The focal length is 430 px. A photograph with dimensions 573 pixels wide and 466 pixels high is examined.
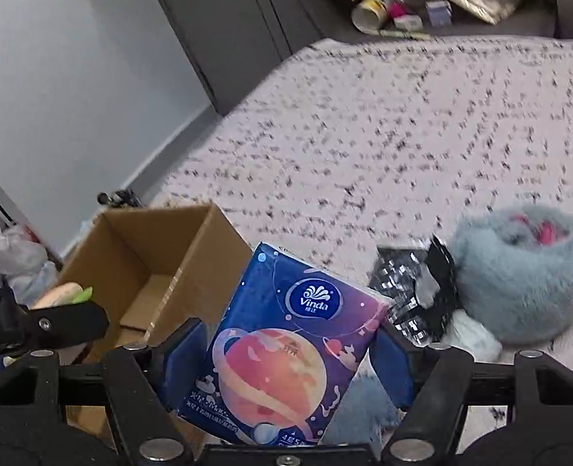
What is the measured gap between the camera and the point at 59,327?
154 mm

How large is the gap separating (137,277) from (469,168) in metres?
0.36

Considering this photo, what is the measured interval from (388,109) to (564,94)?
221 mm

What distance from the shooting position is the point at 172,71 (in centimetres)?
160.2

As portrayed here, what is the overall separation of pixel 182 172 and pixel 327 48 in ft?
1.20

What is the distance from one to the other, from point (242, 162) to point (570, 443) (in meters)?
0.51

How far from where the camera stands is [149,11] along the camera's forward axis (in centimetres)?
144.9

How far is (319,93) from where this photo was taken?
60.5cm

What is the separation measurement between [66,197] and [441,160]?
4.334 feet

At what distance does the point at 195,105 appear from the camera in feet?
5.67

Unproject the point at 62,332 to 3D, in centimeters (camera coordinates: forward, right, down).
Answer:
(15.5, -9.2, 4.1)

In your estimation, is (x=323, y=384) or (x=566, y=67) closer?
(x=323, y=384)

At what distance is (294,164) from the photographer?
49.0 centimetres

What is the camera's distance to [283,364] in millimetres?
120

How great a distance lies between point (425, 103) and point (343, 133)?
0.354ft

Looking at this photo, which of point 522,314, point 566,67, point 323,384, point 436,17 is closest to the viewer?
point 323,384

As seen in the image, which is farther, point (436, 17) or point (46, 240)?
point (46, 240)

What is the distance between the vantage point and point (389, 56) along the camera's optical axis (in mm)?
593

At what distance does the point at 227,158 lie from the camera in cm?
55.7

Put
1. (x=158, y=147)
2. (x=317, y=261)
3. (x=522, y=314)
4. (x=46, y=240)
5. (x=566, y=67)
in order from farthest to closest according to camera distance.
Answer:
(x=158, y=147)
(x=46, y=240)
(x=566, y=67)
(x=317, y=261)
(x=522, y=314)

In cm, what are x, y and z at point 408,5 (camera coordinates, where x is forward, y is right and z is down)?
(76.6, 25.0, -46.6)

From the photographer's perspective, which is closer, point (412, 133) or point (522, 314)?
point (522, 314)

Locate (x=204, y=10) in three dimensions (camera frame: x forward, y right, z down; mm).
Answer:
(1417, -306, -824)
